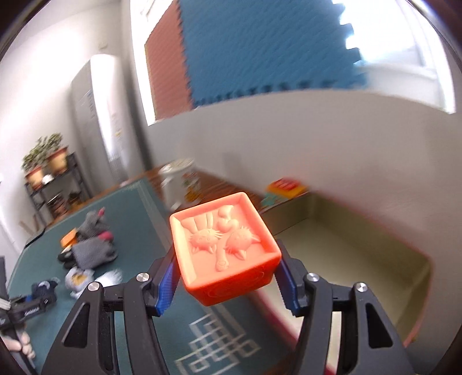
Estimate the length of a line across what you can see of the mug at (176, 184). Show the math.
Actual size: about 9.3 cm
Endpoints: (161, 188), (199, 179)
Apparent size = sqrt((199 - 161)^2 + (188 - 179)^2) = 39 px
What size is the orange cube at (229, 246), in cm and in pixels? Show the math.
Actual size: about 5.4 cm
Endpoints: (178, 263), (270, 233)
Apparent size = sqrt((270 - 178)^2 + (263 - 233)^2) = 97 px
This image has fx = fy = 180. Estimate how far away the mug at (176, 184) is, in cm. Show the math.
Depth = focal length * actual size / apparent size = 180 * 9.3 / 39 = 42.9 cm
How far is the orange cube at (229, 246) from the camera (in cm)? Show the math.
Depth = focal length * actual size / apparent size = 180 * 5.4 / 97 = 10.0 cm
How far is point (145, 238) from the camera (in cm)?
34.1
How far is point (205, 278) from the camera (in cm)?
8.4
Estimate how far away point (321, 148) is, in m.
0.24
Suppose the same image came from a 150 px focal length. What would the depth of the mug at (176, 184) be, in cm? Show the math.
Depth = focal length * actual size / apparent size = 150 * 9.3 / 39 = 35.8 cm
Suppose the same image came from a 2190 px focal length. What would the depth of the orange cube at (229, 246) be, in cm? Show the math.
Depth = focal length * actual size / apparent size = 2190 * 5.4 / 97 = 121.9 cm
